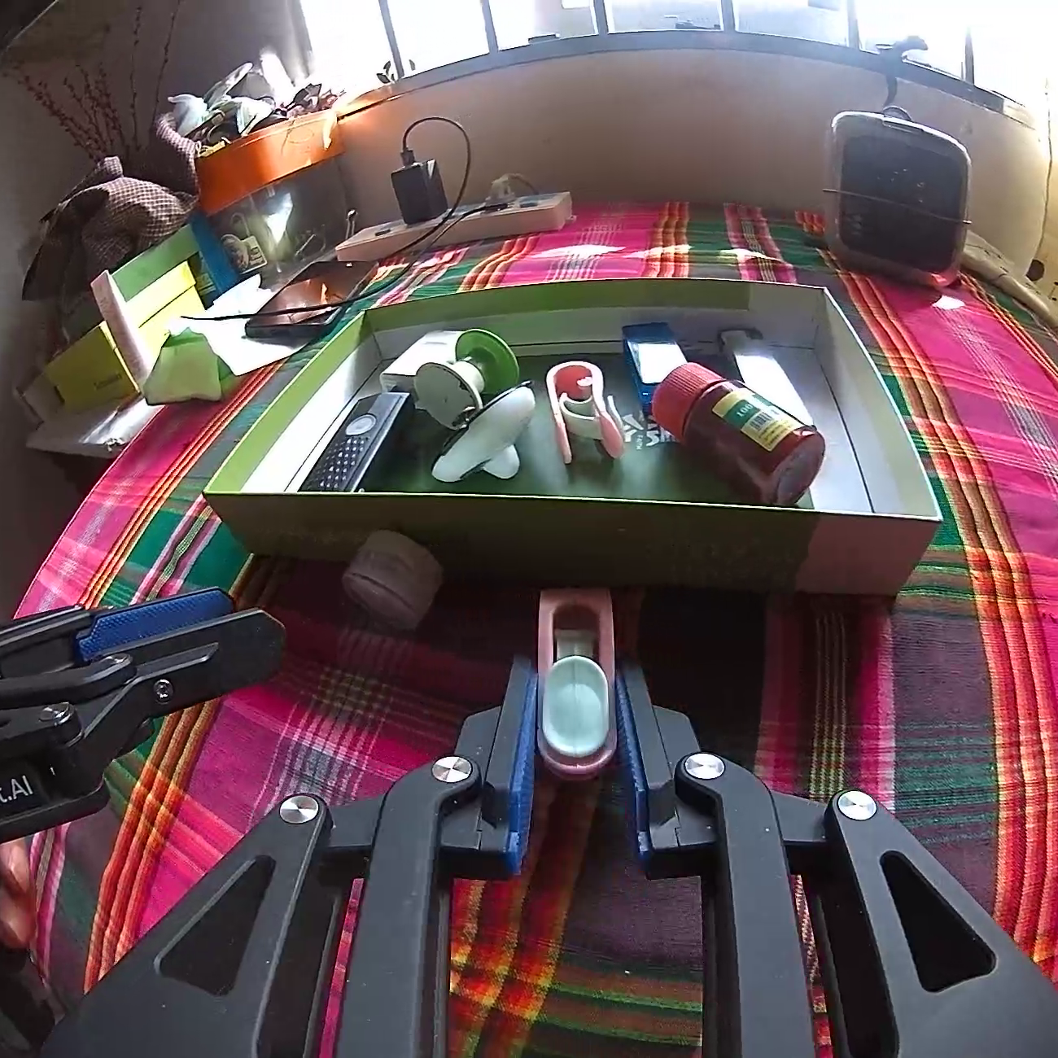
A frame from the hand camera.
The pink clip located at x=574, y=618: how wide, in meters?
Just about 0.016 m.
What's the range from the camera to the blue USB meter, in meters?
Roughly 0.200 m from the viewpoint.
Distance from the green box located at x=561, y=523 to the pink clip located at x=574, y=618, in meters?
The distance is about 0.026 m.
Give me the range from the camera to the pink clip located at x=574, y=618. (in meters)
It's about 0.119 m away.
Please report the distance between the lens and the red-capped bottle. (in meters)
Its depth is about 0.135 m.
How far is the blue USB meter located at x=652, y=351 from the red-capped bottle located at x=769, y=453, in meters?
About 0.089 m apart.
